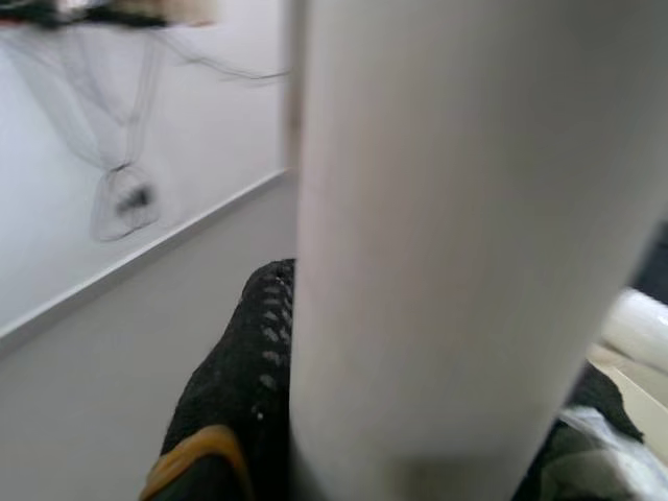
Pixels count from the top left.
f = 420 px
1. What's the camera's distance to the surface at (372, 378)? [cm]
6.5
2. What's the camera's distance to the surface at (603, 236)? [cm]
5.2
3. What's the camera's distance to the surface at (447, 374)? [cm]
6.2
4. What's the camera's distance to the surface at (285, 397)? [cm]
6.8
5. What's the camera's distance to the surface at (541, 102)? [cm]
4.7
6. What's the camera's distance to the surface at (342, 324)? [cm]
6.4
